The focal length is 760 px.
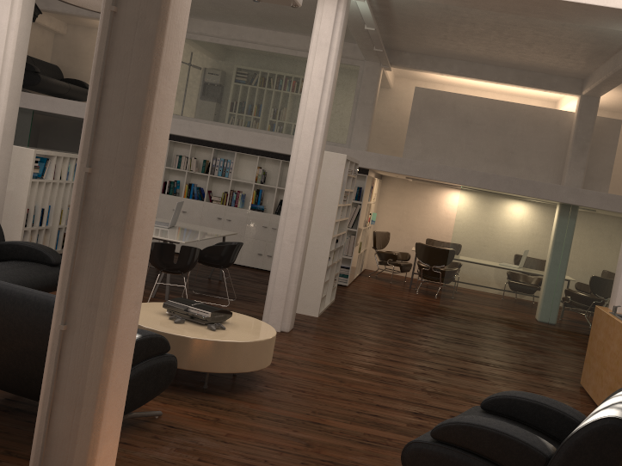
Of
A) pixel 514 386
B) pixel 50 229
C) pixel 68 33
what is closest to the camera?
pixel 514 386

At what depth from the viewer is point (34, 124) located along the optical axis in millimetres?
22122

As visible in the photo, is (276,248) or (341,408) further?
(276,248)

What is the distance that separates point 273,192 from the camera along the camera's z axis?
1724 cm

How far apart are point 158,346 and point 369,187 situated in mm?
11703

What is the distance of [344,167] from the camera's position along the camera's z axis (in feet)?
40.5

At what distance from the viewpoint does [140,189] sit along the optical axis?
15.0ft

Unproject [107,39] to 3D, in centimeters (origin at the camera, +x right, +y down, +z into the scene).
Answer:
(-118, -113, 448)

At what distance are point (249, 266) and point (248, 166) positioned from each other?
2275mm

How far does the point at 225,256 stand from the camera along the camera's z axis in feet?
39.6

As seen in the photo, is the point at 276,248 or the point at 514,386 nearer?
the point at 514,386

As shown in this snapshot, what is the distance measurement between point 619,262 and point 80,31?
17.1 m

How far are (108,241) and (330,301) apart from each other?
9775 mm

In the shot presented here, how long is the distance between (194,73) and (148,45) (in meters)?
13.6

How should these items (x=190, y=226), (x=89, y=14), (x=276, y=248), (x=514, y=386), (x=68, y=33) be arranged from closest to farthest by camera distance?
(x=514, y=386) → (x=276, y=248) → (x=190, y=226) → (x=89, y=14) → (x=68, y=33)

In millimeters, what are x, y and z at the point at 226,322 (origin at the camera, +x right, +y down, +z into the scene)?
(-891, 953, 8146)

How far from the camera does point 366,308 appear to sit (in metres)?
14.3

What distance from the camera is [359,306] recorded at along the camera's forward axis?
47.2 feet

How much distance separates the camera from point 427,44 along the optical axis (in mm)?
15475

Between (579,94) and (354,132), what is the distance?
195 inches

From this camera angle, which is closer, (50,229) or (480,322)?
(50,229)

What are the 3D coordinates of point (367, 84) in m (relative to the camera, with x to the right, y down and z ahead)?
(1.27, -3.30, 16.90)

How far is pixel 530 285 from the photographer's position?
16.0 metres
